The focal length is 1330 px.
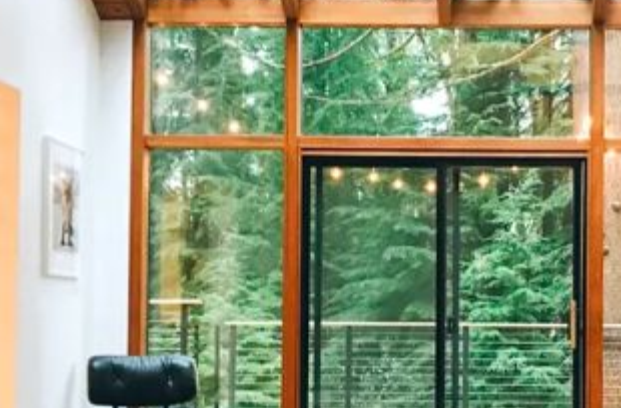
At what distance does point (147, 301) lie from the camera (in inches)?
297

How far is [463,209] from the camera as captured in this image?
7378mm

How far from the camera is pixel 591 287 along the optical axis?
713 cm

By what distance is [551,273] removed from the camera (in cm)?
729

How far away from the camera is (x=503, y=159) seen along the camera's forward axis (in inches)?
290

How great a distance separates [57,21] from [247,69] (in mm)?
1120

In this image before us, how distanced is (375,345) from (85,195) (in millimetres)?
1788

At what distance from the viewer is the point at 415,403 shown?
7313 mm

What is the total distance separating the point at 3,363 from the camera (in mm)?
6346

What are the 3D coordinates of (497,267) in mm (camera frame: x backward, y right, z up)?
(-7296, 1036, -348)

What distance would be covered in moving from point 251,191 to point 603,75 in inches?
81.5

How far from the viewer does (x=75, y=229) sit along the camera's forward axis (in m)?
7.14

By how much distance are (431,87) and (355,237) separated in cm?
94

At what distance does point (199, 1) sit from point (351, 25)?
87 centimetres

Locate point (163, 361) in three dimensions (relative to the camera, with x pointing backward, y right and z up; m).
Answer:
(-6.75, -0.74, -0.79)

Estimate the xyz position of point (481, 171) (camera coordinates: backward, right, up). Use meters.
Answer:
(-7.40, 0.96, 0.19)

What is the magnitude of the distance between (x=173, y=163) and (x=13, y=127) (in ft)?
4.50

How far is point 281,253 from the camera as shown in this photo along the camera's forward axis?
7.43 metres
